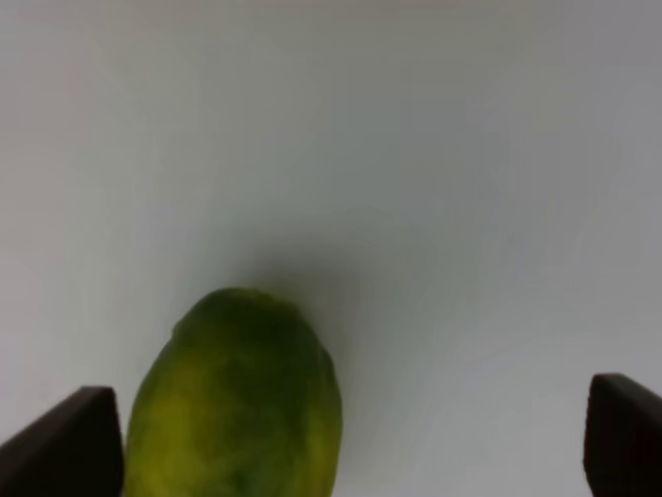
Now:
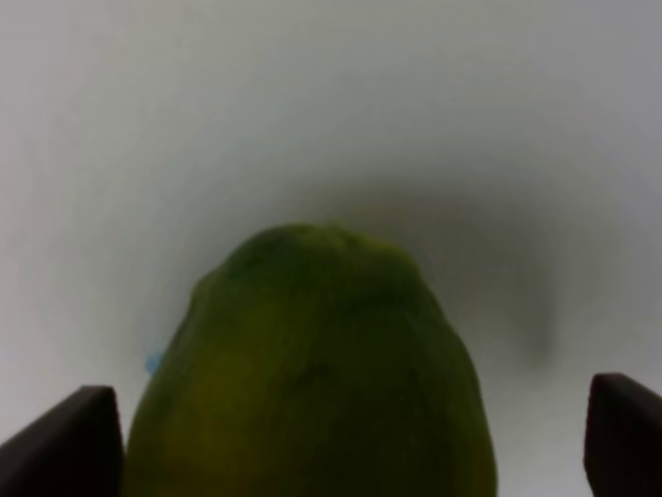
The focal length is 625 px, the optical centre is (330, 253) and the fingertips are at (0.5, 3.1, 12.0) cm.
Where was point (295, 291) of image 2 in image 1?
[225, 320]
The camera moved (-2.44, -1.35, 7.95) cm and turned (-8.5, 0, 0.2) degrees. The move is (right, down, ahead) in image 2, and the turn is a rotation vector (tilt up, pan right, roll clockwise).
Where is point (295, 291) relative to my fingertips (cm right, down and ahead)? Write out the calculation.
Same point in image 1: (225, 320)
Lens distortion: small
With the camera's turn undone = (225, 320) rotated by (8.5, 0, -0.2) degrees = (226, 227)
Shift in x = 226 - 295 = -69 px
Pixels from centre = 226 - 330 = -104 px
Depth = (focal length * move right - pixels from centre * move ahead) / shift = (625 * (-2.44) - (-104) * 7.95) / (-69) = (-1525 - (-826.8)) / (-69) = -698.2 / (-69) = 10.1 cm
Right of the camera = (x - centre x) * depth / focal length = (295 - 330) * 10.1 / 625 = -0.6 cm
Down from the camera = (y - centre y) * depth / focal length = (291 - 253) * 10.1 / 625 = 0.6 cm
From the fingertips = (right, down, depth) - fingertips = (-0.6, 0.6, 10.1) - (0.5, 3.1, 12.0) = (-1.1, -2.5, -1.9) cm
Between the fingers? no
